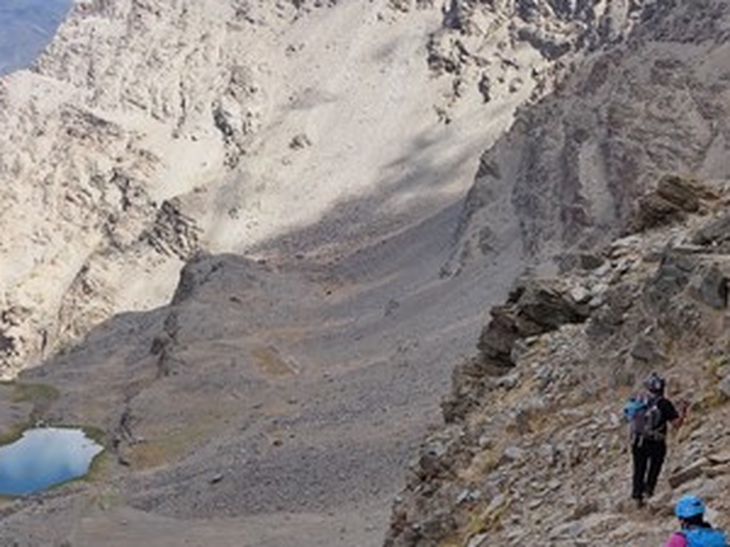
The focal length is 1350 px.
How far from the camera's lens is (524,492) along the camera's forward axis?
21989mm

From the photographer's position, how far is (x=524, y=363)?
28803 mm

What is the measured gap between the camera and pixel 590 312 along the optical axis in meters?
29.1

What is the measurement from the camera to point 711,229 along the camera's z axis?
25.8m

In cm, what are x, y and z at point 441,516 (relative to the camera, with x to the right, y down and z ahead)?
(143, 451, 2466)

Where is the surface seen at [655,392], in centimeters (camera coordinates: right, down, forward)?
(385, 158, 1759)

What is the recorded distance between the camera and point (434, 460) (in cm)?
2770

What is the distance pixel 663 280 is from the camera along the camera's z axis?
2343 centimetres

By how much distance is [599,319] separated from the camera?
25.9m

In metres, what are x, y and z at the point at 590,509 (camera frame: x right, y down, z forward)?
(3.15, 3.30, 18.52)

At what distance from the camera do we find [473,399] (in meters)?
30.3

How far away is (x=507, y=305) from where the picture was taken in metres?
31.0
